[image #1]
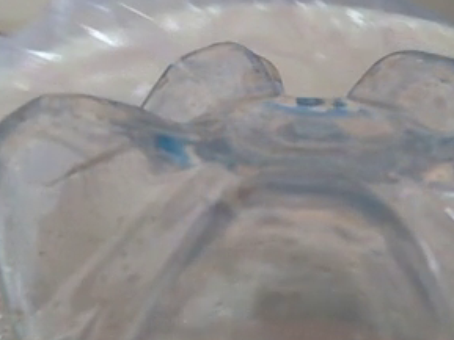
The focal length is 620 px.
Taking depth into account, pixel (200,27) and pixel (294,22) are 3.0 centimeters apart.
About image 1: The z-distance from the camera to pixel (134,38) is 19.7 centimeters.
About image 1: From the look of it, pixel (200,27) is 19.5 centimeters from the camera.
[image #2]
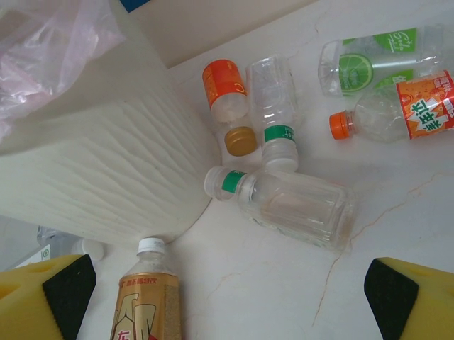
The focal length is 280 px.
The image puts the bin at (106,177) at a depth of 24.0 centimeters.
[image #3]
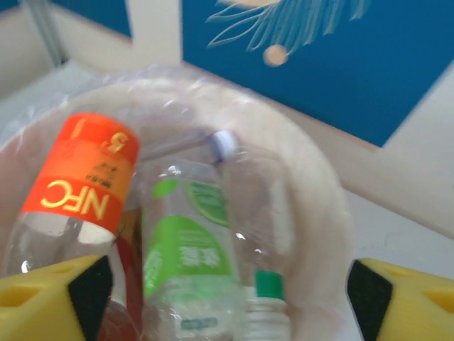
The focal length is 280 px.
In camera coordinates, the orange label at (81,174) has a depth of 17.6 centimeters.
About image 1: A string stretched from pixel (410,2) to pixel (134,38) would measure 30.2 centimeters.
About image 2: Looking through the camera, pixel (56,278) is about 7.6 centimeters away.
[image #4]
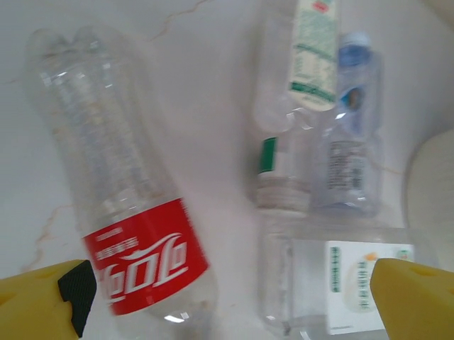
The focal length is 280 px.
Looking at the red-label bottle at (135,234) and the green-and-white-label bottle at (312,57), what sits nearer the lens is the red-label bottle.
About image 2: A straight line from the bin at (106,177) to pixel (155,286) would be 12.5 centimeters long.
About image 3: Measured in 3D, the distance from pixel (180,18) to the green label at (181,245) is 45.7 centimeters.
